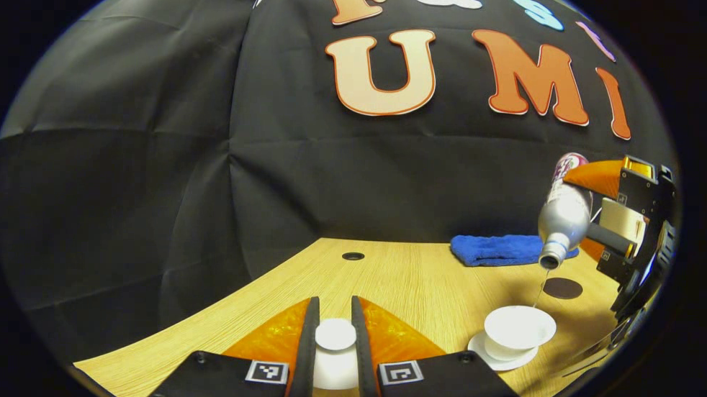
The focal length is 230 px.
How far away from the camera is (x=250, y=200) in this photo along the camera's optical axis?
2.148ft

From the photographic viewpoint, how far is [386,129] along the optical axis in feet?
1.916

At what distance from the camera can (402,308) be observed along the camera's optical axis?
0.311 m

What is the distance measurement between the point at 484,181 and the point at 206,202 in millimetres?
750

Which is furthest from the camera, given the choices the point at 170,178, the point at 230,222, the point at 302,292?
the point at 230,222

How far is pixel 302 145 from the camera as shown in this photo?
0.639m

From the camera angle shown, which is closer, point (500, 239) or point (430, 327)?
point (430, 327)

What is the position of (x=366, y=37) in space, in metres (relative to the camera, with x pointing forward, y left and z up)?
(0.535, -0.054, 0.555)

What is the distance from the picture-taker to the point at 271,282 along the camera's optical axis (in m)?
0.382

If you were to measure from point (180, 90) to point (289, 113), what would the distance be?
33.4cm

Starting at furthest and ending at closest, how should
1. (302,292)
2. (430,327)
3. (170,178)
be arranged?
(170,178)
(302,292)
(430,327)

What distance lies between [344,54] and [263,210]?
0.600m

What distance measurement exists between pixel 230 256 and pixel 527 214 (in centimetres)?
89.2

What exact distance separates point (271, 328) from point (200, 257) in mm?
548

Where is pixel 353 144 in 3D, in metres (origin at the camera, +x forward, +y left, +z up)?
(0.612, -0.001, 0.166)

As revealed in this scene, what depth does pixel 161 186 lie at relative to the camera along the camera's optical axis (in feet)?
1.279

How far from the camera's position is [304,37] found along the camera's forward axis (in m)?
0.572

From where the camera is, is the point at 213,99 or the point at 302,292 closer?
the point at 302,292

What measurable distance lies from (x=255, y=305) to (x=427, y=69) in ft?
2.344

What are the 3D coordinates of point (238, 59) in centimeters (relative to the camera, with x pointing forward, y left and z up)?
(59.0, 38.2, 55.9)

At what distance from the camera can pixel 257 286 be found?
35.3 centimetres

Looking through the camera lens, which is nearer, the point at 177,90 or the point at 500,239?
the point at 177,90

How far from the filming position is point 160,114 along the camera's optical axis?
359mm
